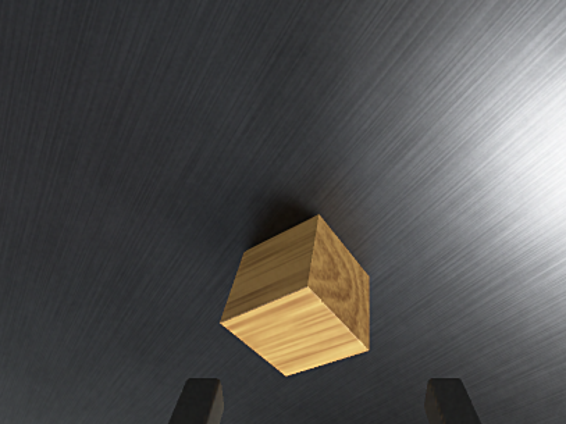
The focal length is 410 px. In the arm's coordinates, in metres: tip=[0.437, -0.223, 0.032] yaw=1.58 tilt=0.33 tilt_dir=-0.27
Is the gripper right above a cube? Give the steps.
Cube: at (301, 299)
Going straight down, the gripper lands at: (339, 234)
Error right in the picture ≈ -0.010 m
Error up in the picture ≈ 0.003 m
Picture right, in the arm's axes = (cos(yaw), sin(yaw)) = (cos(1.58), sin(1.58)) = (-0.009, 1.000)
Picture up, in the arm's axes = (-sin(yaw), cos(yaw)) = (-1.000, -0.009)
Move = error right * picture right + error up * picture up = -0.010 * (-0.009, 1.000) + 0.003 * (-1.000, -0.009) = (-0.003, -0.010) m
Goal = tip + move = (0.437, -0.223) + (-0.003, -0.010) = (0.434, -0.233) m
Distance to move = sqrt((-0.003)^2 + (-0.010)^2) = 0.010 m
Lined up (within 0.02 m)? 0.010 < 0.02, so yes
